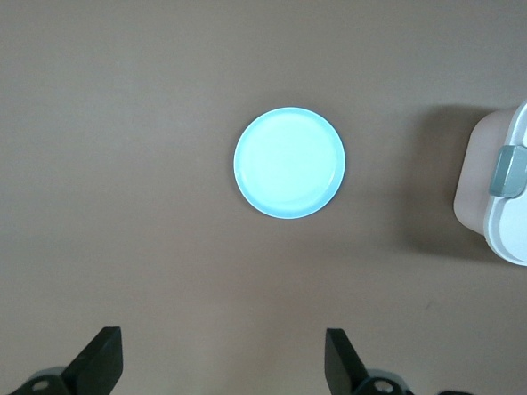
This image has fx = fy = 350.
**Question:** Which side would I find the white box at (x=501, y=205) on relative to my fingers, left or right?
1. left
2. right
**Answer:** 2.

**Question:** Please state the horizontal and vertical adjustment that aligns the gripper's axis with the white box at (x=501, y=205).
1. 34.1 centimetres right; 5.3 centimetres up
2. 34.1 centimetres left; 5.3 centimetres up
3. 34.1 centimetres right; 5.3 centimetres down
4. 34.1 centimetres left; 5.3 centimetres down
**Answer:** 1.

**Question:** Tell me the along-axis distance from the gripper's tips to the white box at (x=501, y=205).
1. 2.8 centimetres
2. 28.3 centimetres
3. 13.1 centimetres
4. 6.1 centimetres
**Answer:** 2.

